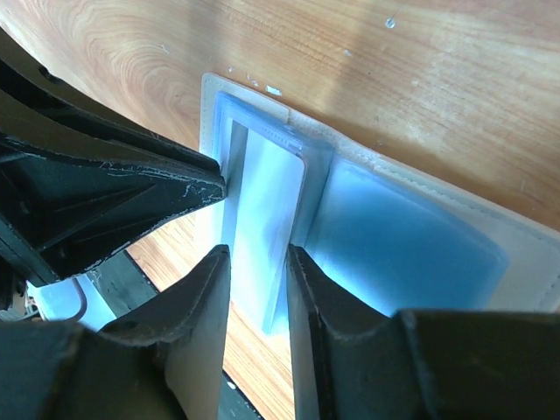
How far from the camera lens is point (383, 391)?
43 mm

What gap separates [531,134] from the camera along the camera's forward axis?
10.0 centimetres

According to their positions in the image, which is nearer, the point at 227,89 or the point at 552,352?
the point at 552,352

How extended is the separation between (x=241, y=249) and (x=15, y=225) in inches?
3.93

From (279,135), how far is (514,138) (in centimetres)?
7.8

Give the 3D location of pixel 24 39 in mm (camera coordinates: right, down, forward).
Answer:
(-242, -161, 337)

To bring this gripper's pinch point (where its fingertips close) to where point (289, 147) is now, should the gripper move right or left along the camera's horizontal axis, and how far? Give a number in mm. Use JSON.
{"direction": "right", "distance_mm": 19}

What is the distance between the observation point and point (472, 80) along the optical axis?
105mm

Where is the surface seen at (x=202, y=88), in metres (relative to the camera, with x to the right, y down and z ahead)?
(-0.039, -0.060, 0.184)

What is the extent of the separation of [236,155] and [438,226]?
8.8cm

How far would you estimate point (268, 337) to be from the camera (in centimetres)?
21.9

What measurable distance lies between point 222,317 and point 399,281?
66 mm

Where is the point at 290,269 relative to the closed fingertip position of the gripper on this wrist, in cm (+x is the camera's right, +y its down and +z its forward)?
(1.8, 0.1, -3.3)

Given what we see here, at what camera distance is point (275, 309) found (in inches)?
7.68

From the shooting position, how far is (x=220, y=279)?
0.12m

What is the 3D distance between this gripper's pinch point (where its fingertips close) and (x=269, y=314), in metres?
0.07

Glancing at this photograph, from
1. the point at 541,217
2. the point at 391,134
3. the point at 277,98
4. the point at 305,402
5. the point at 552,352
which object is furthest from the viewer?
the point at 277,98

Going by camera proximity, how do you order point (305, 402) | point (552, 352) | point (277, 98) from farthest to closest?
point (277, 98) → point (305, 402) → point (552, 352)

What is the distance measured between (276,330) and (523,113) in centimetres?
15.6

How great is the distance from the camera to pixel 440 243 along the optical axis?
0.13 meters

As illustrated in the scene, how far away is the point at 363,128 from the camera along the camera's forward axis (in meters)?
0.13

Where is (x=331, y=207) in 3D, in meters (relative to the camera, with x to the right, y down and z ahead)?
(0.020, -0.001, 0.151)

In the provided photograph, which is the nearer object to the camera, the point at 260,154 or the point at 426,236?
the point at 426,236

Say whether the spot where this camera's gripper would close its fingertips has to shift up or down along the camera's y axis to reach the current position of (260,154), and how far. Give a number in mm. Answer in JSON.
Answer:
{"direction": "up", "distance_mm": 40}

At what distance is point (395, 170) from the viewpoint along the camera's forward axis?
12.9 cm

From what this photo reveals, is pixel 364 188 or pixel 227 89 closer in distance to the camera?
pixel 364 188

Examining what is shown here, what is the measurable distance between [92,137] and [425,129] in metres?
0.11
